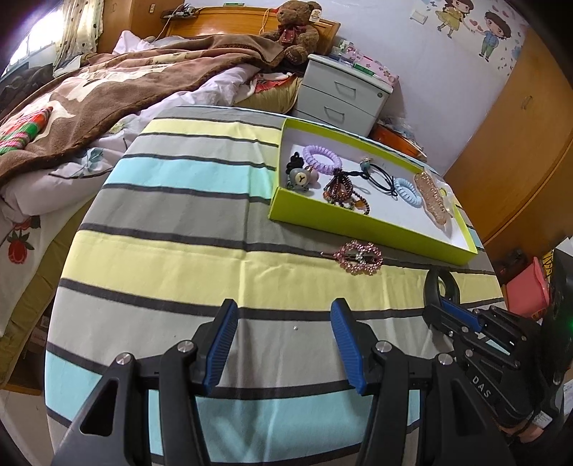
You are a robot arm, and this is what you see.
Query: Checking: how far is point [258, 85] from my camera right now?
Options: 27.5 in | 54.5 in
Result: 27.5 in
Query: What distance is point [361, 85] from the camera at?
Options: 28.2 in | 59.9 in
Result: 28.2 in
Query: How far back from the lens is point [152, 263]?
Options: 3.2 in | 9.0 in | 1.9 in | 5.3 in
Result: 5.3 in
